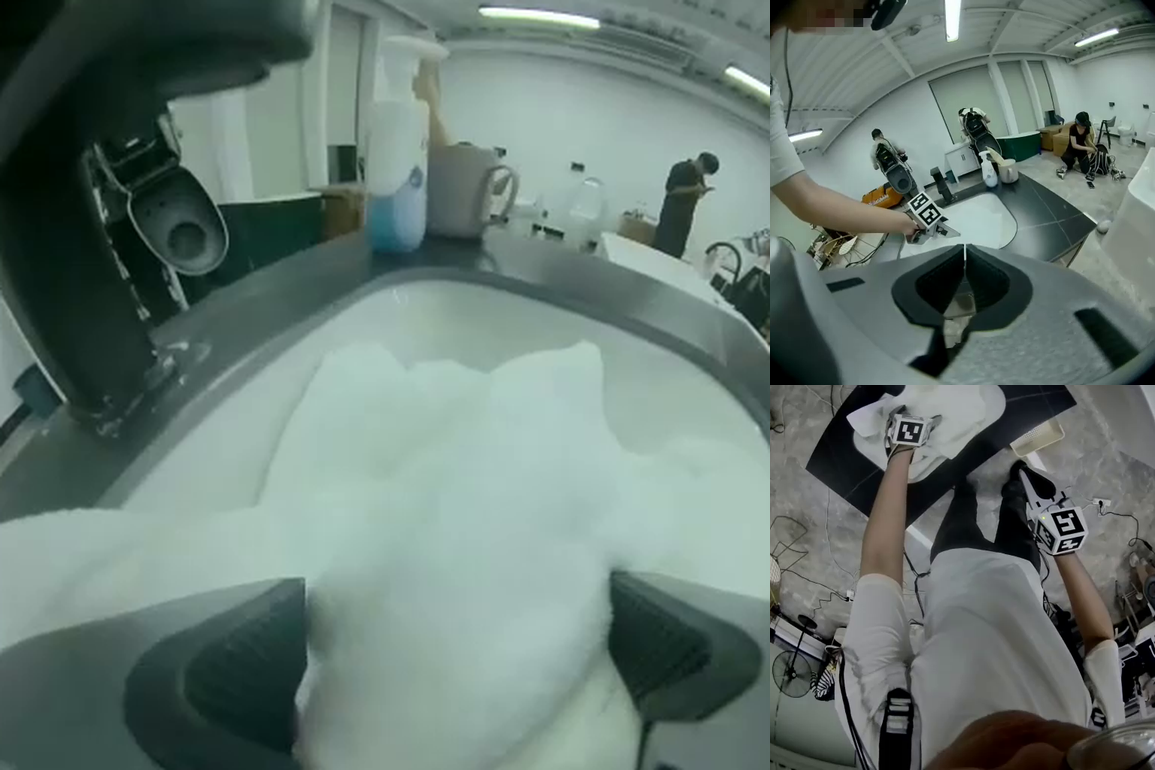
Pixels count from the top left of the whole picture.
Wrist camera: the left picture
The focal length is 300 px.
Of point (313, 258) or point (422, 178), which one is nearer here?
point (422, 178)

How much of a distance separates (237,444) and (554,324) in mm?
211

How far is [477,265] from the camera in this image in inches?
9.51

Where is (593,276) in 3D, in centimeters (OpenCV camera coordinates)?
(19.8, -11.7, 24.3)

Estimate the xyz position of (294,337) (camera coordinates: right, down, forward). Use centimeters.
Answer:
(-5.3, -2.8, 18.0)

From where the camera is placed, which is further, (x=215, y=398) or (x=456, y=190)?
(x=456, y=190)

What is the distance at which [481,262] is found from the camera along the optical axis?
24.6cm

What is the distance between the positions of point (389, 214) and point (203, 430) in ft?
0.639

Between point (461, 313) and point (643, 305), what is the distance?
0.172 meters

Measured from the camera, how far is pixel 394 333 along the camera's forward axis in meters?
0.192

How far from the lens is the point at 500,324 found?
197mm

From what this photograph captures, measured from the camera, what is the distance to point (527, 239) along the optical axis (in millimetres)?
322

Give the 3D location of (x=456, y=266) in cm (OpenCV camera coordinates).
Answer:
(5.5, -9.9, 23.7)

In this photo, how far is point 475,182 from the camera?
0.818ft

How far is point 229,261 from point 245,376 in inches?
98.27

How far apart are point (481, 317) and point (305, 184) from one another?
3765mm

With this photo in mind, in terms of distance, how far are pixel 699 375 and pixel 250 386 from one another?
0.295 meters

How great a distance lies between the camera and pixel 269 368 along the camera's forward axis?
6.41 inches

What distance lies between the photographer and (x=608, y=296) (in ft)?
0.680

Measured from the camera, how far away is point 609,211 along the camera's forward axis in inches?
123.72
